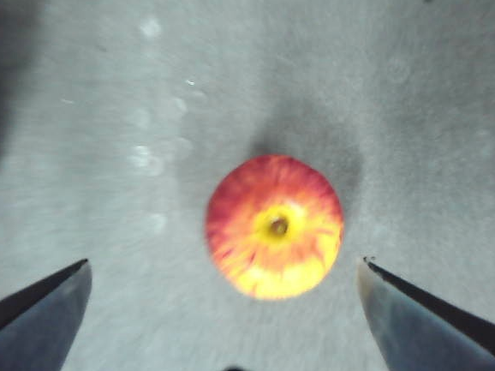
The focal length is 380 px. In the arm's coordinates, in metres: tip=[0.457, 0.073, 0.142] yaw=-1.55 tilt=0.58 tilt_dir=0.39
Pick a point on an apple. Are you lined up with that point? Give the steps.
Apple: at (275, 226)
Where the gripper would land: (253, 266)
Offset right in the picture ≈ 0.010 m
Offset up in the picture ≈ 0.019 m
Picture right, in the arm's axes = (cos(yaw), sin(yaw)) = (cos(-1.55), sin(-1.55)) = (0.021, -1.000)
Picture up, in the arm's axes = (-sin(yaw), cos(yaw)) = (1.000, 0.021)
Move = offset right × picture right + offset up × picture up = 0.010 × (0.021, -1.000) + 0.019 × (1.000, 0.021) = (0.019, -0.010) m
Target = tip + move = (0.457, 0.073) + (0.019, -0.010) = (0.476, 0.063) m
Length of the move = √(0.019² + (-0.010)²) = 0.021 m
Lined up (within 0.02 m)? 0.021 ≥ 0.02, so no
